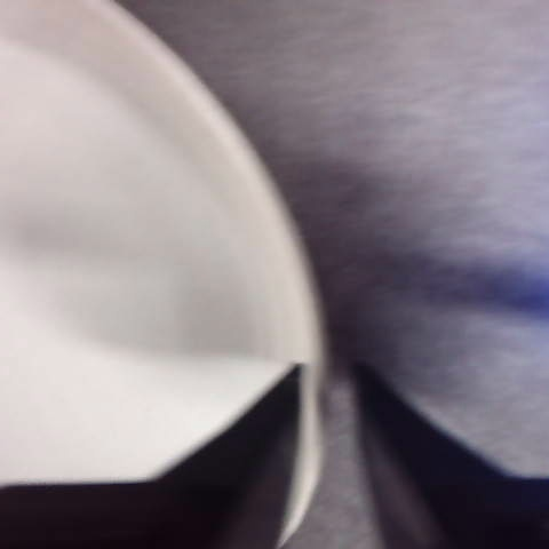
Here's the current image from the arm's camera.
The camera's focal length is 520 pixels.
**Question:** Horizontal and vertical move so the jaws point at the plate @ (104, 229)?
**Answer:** left by 6.5 cm and up by 3.1 cm

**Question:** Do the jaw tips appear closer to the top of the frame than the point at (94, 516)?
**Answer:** yes

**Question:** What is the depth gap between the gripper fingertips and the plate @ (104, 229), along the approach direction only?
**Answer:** 4.0 cm

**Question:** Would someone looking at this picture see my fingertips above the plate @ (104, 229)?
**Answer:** no

